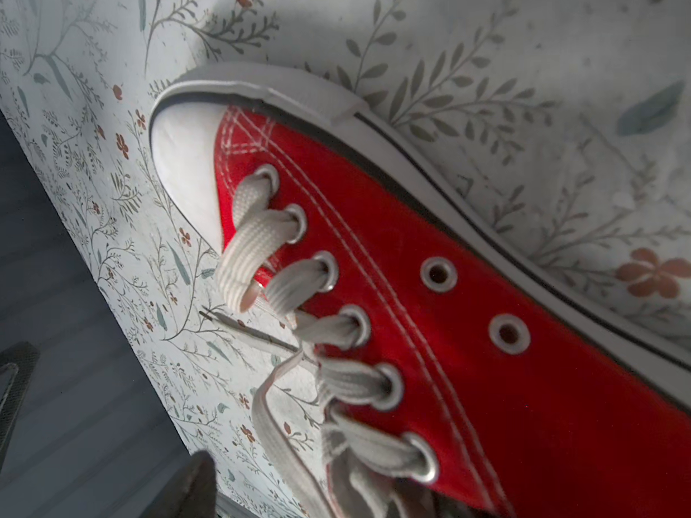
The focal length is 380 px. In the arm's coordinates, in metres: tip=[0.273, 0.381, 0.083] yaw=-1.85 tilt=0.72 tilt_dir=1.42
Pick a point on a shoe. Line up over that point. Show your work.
Shoe: pixel (534, 393)
Spot straight below the gripper: (331, 472)
Error right in the image ≈ 0.033 m
Error up in the image ≈ 0.033 m
Image right, in the arm's axes = (cos(yaw), sin(yaw)) = (cos(-1.85), sin(-1.85)) = (-0.276, -0.961)
Image up, in the arm's axes = (-sin(yaw), cos(yaw)) = (0.961, -0.276)
Move = error right × image right + error up × image up = 0.033 × (-0.276, -0.961) + 0.033 × (0.961, -0.276) = (0.023, -0.041) m
Goal = tip + move = (0.273, 0.381) + (0.023, -0.041) = (0.296, 0.340) m
Distance to move = √(0.023² + (-0.041)²) = 0.047 m
Lined up to begin with (within 0.02 m)? 0.047 ≥ 0.02, so no
